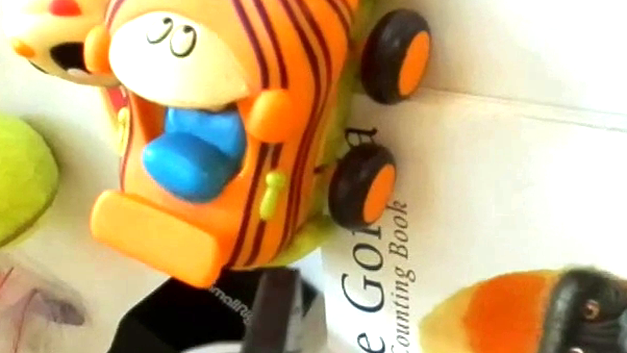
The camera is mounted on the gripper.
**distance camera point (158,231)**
0.239 m

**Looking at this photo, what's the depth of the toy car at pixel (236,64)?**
0.211 m

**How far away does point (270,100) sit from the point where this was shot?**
0.208 m

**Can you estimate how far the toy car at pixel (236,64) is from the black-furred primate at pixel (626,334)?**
0.153 m

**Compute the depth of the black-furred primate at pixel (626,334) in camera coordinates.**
0.245 m

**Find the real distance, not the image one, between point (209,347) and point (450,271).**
0.095 m

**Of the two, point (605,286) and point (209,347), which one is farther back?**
point (209,347)

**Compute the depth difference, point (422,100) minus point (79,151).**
-0.119 m

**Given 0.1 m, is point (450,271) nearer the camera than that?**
no

